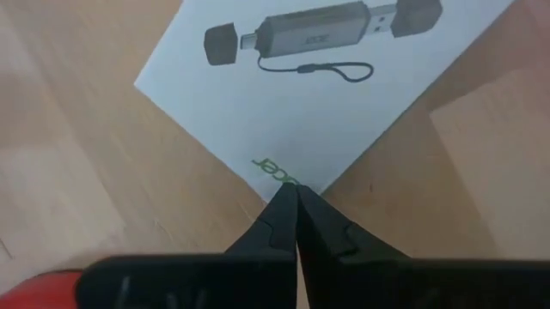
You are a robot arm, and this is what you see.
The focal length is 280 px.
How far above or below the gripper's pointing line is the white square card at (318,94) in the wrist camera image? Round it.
Just 4 cm up.
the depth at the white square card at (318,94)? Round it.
About 9 cm from the camera.
